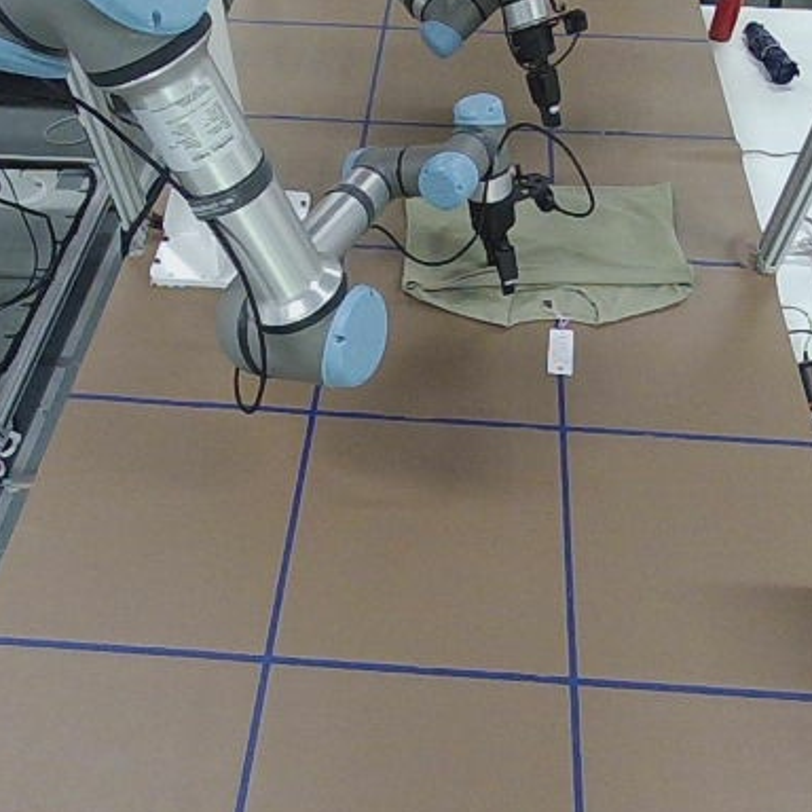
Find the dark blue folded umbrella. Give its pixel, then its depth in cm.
(762, 43), 203.9 cm
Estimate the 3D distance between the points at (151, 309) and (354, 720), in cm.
81.0
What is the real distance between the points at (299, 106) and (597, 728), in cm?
142.8
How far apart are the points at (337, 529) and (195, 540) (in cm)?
20.3
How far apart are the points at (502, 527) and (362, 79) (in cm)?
120.4
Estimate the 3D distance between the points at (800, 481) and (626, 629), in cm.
38.1
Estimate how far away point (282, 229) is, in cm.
77.6
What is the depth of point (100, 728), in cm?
96.8
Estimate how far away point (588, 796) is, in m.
0.928
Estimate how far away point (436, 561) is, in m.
1.099
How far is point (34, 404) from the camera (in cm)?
231.6
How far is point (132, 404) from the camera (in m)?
1.260
